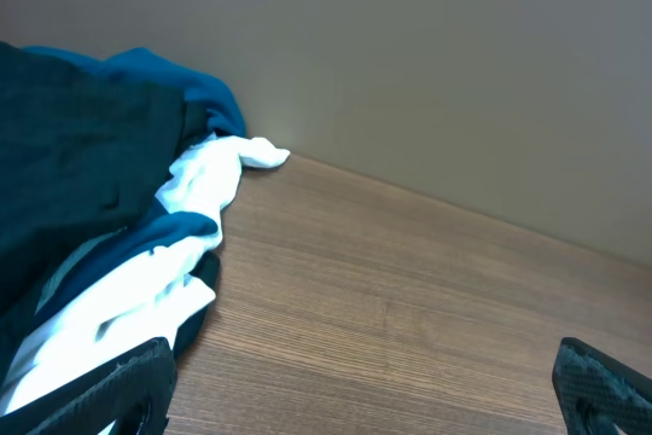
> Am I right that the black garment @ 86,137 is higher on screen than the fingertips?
yes
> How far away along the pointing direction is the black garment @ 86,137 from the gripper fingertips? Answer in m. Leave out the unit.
0.267
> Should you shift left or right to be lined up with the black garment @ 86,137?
left
